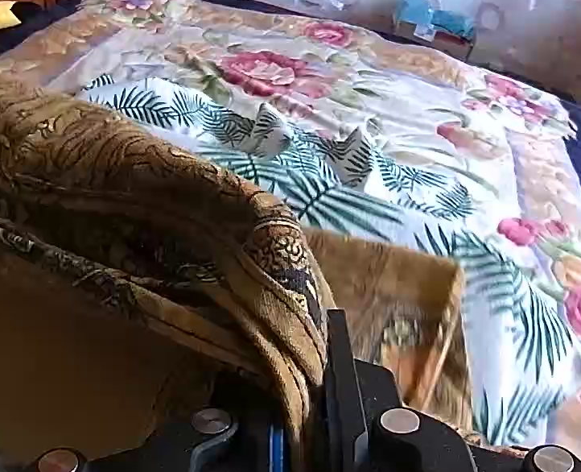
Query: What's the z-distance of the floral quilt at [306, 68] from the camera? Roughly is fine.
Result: It's 46 inches away.
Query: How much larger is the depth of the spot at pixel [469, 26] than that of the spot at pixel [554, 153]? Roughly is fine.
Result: Roughly 25 inches farther from the camera.
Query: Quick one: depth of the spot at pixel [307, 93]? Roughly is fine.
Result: Looks like 43 inches.
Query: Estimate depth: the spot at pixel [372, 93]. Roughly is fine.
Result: Around 44 inches.
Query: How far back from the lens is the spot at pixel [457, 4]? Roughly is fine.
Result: 68 inches.
